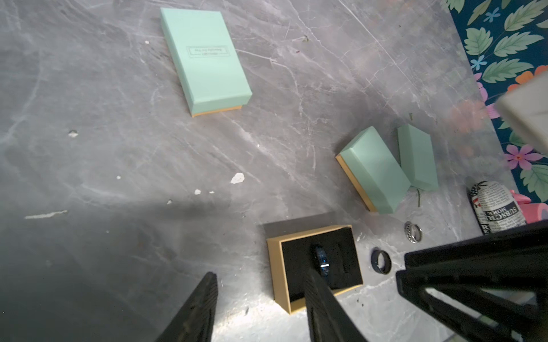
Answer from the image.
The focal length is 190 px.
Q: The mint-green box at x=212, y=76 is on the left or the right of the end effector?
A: Left.
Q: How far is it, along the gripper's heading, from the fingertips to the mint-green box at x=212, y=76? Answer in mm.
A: ~106 mm.
